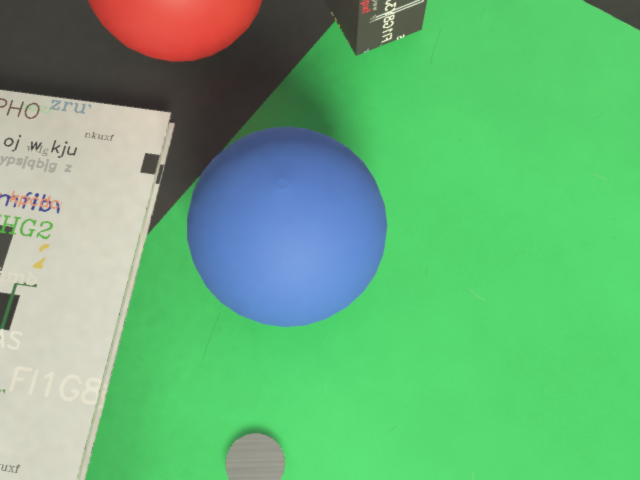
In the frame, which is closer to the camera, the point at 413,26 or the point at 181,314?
the point at 181,314

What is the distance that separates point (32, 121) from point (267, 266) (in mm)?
133

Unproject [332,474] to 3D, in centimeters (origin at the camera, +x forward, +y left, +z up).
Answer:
(27.0, -0.4, -7.9)

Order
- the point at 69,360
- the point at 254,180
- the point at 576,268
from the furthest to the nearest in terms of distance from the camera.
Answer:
1. the point at 576,268
2. the point at 69,360
3. the point at 254,180

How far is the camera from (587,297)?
11.52 inches

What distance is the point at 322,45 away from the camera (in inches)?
13.16

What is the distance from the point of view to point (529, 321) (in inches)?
11.39

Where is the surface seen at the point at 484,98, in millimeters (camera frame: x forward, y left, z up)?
(324, -67, 58)

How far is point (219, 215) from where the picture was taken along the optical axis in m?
0.24

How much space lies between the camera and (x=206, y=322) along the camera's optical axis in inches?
11.41

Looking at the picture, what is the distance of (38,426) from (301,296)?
0.10 meters

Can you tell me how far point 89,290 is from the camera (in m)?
0.28

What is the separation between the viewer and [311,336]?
11.32 inches

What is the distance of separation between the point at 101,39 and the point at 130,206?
3.33 inches

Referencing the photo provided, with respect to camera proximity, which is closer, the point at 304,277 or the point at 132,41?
the point at 304,277

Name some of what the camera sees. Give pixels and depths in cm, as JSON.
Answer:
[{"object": "ball", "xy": [286, 226], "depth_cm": 23.4}]

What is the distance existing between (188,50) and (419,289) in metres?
0.12

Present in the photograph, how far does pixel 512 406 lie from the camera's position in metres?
0.28
